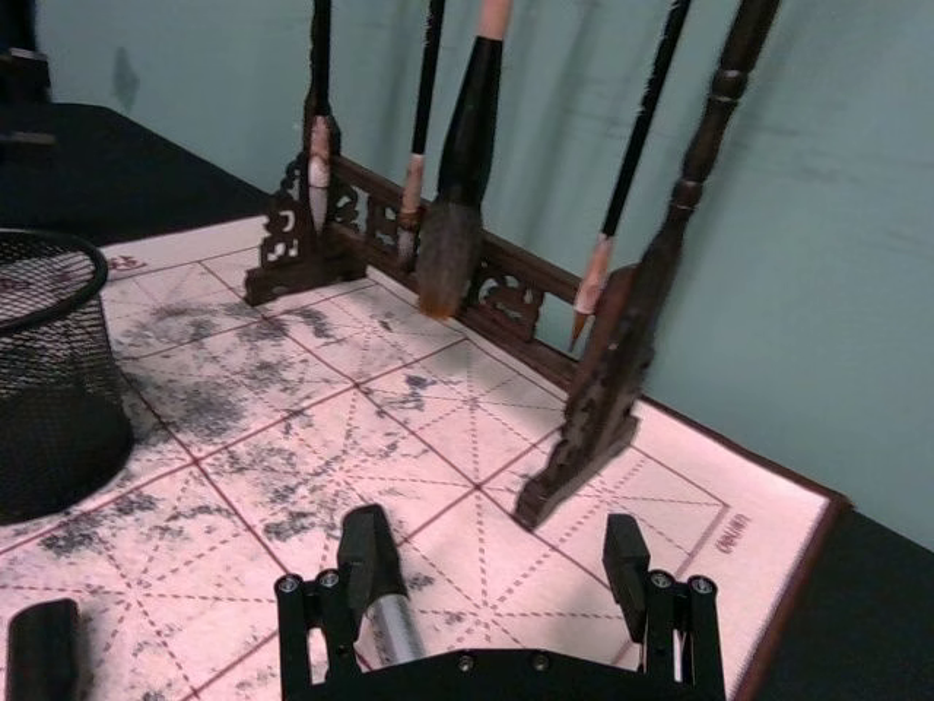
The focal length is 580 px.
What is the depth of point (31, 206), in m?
0.487
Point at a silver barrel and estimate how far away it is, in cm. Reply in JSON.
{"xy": [396, 627], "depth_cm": 21.6}
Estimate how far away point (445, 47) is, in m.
0.420
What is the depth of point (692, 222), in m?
0.353
